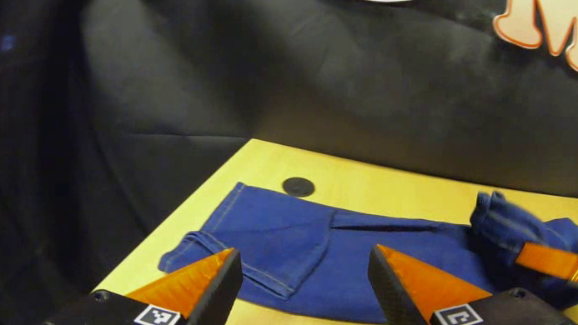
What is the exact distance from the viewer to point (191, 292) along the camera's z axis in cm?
9.8

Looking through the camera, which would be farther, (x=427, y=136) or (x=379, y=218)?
(x=427, y=136)

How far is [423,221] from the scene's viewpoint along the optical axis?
332 millimetres

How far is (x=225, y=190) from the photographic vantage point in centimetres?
39.1

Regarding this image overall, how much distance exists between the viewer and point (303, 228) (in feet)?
1.05

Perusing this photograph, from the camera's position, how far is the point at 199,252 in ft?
0.88

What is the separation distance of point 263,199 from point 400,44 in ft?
1.12

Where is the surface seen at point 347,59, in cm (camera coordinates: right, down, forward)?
(9.3, -18.8, 39.4)

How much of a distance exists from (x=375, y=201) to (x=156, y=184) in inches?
18.98

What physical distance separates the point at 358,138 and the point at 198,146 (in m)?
0.33

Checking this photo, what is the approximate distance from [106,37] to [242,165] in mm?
412

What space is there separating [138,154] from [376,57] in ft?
1.75

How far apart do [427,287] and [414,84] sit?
390mm

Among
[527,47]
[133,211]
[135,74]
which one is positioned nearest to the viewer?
[527,47]

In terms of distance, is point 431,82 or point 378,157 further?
point 378,157

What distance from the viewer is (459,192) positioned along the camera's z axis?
1.440 ft

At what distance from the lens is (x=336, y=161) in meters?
0.51

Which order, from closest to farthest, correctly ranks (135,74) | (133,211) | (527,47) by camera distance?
(527,47), (135,74), (133,211)

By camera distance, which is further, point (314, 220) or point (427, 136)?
point (427, 136)

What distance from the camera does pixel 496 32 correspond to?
0.932 feet

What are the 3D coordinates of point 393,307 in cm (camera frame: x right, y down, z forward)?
(4.5, 7.6, 9.8)

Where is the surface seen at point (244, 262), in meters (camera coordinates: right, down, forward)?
(-0.049, 0.122, 0.267)

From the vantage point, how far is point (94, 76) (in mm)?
421
